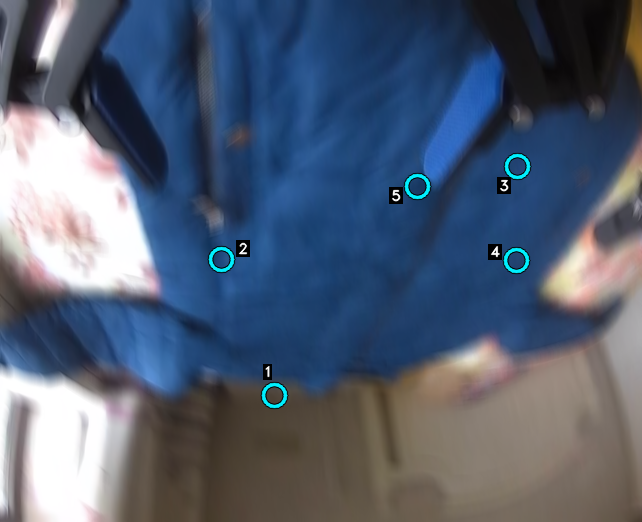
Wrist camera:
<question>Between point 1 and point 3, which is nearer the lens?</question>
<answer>point 3</answer>
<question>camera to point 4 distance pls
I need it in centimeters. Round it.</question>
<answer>roughly 31 centimeters</answer>
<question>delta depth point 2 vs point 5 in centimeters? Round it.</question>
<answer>roughly 5 centimeters</answer>
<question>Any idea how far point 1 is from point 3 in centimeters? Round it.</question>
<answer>roughly 119 centimeters</answer>
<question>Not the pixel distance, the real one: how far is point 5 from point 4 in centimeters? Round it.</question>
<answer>roughly 20 centimeters</answer>
